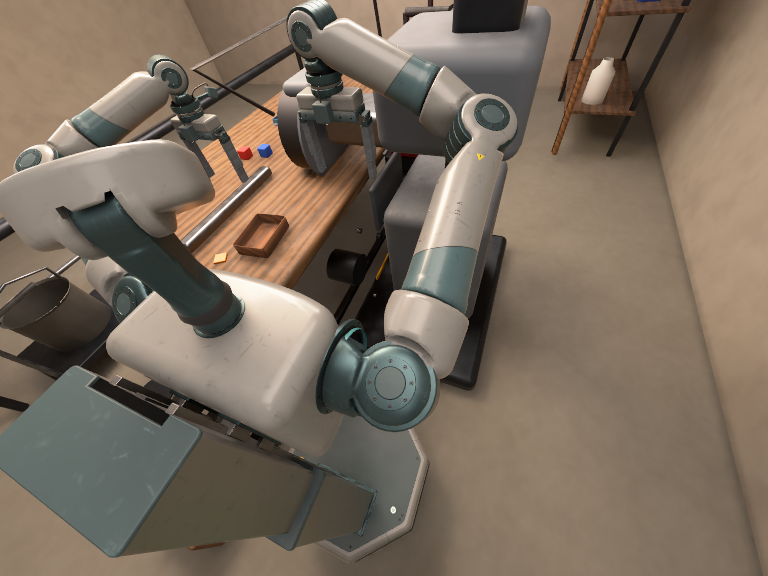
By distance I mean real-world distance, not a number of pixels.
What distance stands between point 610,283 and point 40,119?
571.8cm

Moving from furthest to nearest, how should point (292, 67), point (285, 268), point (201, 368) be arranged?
point (292, 67) → point (285, 268) → point (201, 368)

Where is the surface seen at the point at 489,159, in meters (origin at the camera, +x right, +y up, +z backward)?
(0.160, 0.195, -0.447)

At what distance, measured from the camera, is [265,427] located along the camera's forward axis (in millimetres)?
317

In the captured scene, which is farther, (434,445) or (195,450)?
(434,445)

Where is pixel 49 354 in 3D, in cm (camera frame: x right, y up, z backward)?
(-195.0, -38.8, -171.4)

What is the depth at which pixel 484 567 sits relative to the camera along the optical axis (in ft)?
3.683

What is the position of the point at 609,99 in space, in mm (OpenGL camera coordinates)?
(1872, 1564, -2440)

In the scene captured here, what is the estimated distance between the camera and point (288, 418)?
32.5 cm

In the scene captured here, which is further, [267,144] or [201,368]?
[267,144]

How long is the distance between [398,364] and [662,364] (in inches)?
71.77

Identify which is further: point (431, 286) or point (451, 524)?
point (451, 524)

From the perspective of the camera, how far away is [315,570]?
1172mm

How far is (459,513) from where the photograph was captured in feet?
4.029

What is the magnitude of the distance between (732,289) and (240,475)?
2.192 m

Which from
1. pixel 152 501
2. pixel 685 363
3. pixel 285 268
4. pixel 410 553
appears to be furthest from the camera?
pixel 685 363

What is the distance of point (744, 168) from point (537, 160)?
4.387 feet

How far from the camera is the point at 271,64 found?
278.4 cm

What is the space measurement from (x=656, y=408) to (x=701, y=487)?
307 mm

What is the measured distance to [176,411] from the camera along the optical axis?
12.01 inches

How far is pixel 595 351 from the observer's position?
157.0 centimetres

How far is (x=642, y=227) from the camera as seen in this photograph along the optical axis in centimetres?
205.3

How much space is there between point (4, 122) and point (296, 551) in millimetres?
4894
